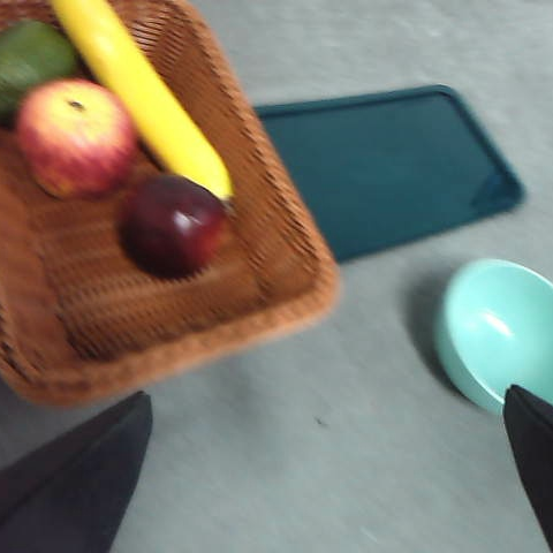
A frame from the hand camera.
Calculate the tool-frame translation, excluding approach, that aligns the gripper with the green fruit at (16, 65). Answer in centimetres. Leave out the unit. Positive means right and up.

-20.1, 8.1

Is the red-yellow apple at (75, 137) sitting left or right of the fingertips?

left

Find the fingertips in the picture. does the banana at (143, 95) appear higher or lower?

higher

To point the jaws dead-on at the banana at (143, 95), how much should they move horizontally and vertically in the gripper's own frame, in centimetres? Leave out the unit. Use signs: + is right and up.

-13.0, 6.2

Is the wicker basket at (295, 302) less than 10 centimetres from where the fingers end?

no

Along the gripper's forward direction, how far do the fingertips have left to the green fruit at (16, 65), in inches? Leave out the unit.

10.1

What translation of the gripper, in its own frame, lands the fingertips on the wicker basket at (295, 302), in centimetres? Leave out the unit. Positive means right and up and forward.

-2.3, -5.8, 19.5

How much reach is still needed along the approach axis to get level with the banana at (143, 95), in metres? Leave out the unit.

0.279

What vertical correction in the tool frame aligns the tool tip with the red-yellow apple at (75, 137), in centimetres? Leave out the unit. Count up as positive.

4.0

